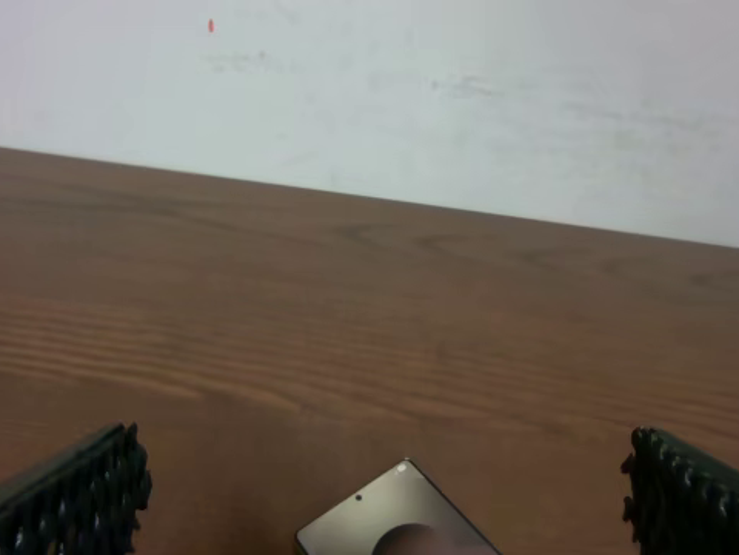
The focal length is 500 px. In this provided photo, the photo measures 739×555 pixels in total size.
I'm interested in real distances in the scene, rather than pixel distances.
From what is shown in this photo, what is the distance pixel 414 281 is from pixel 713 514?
1.273 feet

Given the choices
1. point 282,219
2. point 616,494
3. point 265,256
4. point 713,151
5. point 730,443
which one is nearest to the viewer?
point 616,494

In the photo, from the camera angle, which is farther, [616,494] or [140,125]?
[140,125]

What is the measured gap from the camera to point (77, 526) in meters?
0.080

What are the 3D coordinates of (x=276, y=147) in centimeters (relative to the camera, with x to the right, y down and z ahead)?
(-10.8, -15.2, 59.2)

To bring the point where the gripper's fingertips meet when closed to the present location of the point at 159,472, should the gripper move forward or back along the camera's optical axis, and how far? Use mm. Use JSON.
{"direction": "forward", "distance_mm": 176}

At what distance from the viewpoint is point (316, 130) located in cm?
57.9

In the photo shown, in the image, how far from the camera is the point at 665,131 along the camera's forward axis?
0.559 metres

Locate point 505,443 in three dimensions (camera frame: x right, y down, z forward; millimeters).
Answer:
(86, 105, 311)

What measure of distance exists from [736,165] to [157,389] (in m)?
0.662

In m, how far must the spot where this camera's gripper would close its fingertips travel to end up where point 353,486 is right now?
0.198

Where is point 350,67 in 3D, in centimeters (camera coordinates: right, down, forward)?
(-2.0, -22.7, 54.2)

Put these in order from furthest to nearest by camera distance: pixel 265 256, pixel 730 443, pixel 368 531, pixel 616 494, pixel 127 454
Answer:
pixel 265 256, pixel 730 443, pixel 616 494, pixel 368 531, pixel 127 454

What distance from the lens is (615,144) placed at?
1.866 feet

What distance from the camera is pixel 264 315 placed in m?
0.393

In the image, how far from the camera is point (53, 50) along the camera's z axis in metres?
0.550

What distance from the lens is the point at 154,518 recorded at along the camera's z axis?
0.250 m

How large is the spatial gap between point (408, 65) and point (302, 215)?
19.8cm

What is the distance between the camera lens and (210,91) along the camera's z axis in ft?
1.848

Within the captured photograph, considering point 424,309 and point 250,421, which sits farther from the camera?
point 424,309

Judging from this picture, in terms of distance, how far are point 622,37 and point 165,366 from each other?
1.768ft

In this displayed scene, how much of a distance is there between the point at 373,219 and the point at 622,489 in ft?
1.171

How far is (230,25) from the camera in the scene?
52.7 cm

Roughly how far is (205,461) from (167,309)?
146 millimetres

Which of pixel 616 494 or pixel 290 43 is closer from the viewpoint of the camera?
pixel 616 494

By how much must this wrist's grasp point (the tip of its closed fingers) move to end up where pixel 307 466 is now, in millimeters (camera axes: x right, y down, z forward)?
(-39, 72, 188)

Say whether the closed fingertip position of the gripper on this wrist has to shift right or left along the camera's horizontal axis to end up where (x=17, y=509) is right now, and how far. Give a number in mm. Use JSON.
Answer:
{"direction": "left", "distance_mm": 50}
